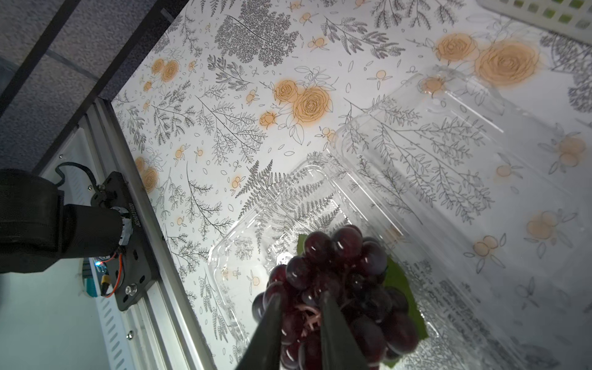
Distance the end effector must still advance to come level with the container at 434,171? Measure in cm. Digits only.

10.1

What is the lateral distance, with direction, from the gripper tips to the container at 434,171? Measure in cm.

11.4 to the right

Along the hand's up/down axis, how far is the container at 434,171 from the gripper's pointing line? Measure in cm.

2.0 up

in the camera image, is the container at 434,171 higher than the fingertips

yes

